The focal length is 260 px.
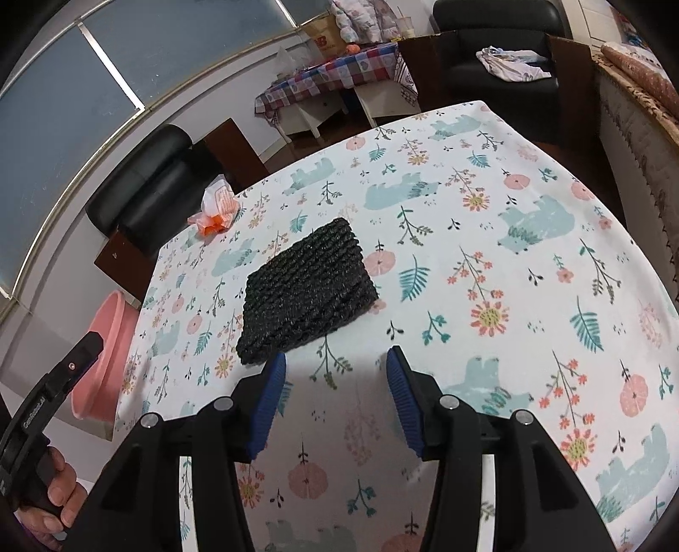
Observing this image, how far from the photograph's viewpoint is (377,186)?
0.716 ft

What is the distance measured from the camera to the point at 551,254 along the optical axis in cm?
11.6

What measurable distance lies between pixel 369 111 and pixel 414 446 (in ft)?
5.704

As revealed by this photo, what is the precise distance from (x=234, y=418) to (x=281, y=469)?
0.237 feet

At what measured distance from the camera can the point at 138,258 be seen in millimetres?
870

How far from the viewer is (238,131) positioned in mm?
1005

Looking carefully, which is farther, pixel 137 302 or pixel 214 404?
pixel 137 302

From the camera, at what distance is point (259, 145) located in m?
1.835

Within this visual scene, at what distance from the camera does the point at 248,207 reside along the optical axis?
302 mm

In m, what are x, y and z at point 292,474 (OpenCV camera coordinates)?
(-0.024, 0.098, 0.111)

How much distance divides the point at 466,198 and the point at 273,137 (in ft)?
7.223

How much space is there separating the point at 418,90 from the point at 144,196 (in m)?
1.591

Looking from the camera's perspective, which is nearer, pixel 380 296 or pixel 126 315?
pixel 380 296

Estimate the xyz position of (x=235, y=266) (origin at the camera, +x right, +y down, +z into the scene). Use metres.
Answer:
(-0.101, -0.022, 0.245)

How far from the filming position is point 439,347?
121 mm

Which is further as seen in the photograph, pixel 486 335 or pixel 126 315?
pixel 126 315

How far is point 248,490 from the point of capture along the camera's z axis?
11.2 cm

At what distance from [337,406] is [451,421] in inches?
2.86

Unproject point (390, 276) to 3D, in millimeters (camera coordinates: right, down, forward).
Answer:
(32, -7, 160)

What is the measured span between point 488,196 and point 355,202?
0.111 metres

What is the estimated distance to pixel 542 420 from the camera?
77 mm

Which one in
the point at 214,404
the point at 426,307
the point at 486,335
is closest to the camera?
the point at 214,404

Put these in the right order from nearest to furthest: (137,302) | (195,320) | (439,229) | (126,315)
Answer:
(439,229) → (195,320) → (126,315) → (137,302)
